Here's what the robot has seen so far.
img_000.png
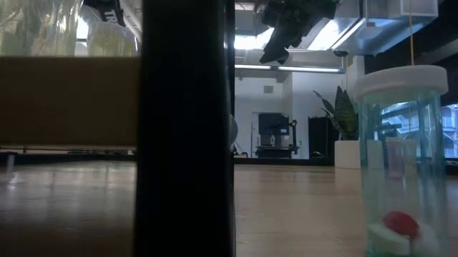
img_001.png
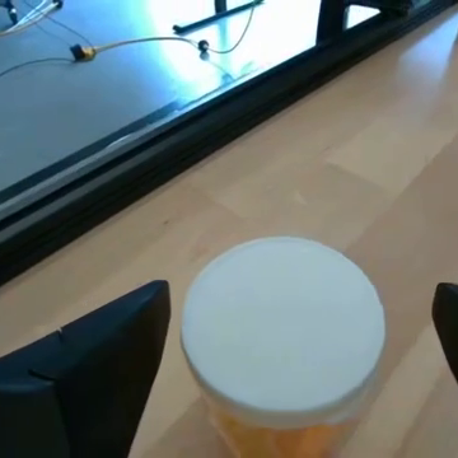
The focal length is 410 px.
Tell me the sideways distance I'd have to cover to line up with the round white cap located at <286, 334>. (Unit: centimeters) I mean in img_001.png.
Left 0.5 cm
